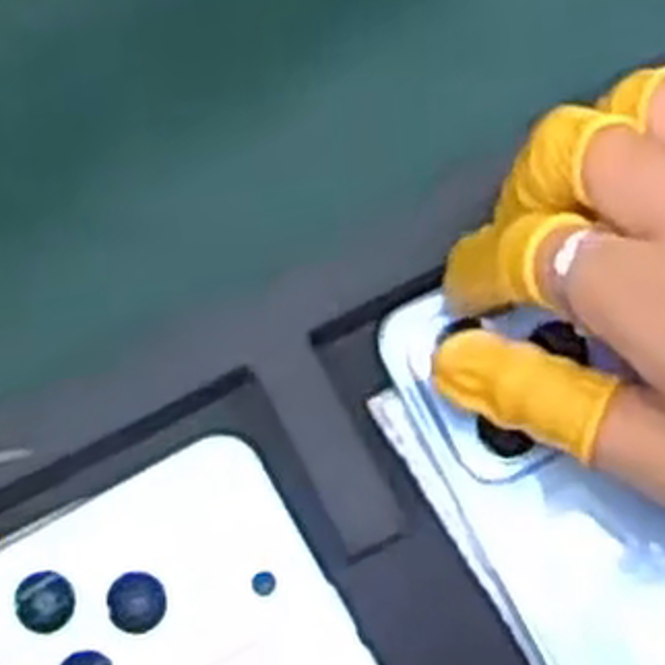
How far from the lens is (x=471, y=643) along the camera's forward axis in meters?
0.35

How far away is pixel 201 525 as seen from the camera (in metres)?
0.35

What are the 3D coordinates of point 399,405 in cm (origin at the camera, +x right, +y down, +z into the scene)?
(1.6, 1.7, 36.0)

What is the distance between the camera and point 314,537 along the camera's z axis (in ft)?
1.14

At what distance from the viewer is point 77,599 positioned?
1.116 feet

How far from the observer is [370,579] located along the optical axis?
34.8cm

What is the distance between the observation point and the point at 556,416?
31.0cm

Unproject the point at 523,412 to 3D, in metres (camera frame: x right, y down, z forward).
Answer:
(0.040, 0.017, 0.314)

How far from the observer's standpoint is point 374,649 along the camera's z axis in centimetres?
34.2

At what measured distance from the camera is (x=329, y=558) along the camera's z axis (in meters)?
0.35

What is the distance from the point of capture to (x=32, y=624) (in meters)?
0.34
